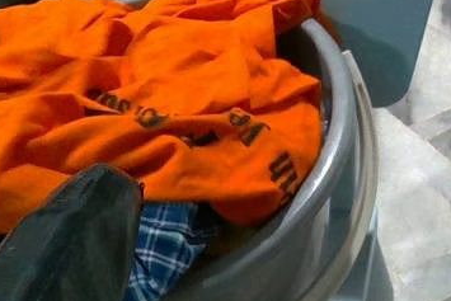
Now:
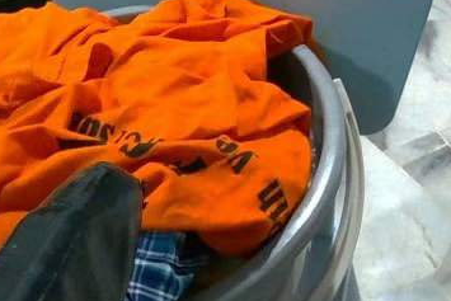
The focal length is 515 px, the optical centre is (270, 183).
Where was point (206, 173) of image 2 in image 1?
[218, 145]
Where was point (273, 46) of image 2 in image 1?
[281, 21]
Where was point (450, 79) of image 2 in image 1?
out of view
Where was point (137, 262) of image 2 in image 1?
[151, 231]
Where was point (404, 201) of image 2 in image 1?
[431, 175]
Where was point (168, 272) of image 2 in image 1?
[180, 241]
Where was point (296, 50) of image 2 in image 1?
[305, 24]
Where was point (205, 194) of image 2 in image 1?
[216, 166]
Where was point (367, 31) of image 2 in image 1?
[377, 1]
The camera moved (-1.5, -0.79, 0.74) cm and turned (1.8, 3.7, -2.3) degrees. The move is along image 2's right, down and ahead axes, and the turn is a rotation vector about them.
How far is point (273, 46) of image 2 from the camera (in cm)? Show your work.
Match in image 1: (281, 21)
Lens distortion: small
Corrected for the turn = (281, 21) rotated by (-1.8, -3.7, 2.3) degrees = (254, 38)
Disparity in x = 254 - 273 = -19 px
Pixels from centre = 254 - 270 = -16 px
Depth = (focal length * move right - pixels from centre * move ahead) / disparity = (515 * (-1.5) - (-16) * 0.74) / (-19) = (-772.5 - (-11.84)) / (-19) = -760.66 / (-19) = 40.0 cm
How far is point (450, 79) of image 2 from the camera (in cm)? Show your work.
Match in image 1: out of view, so can't triangulate
Estimated depth ≈ 122.2 cm
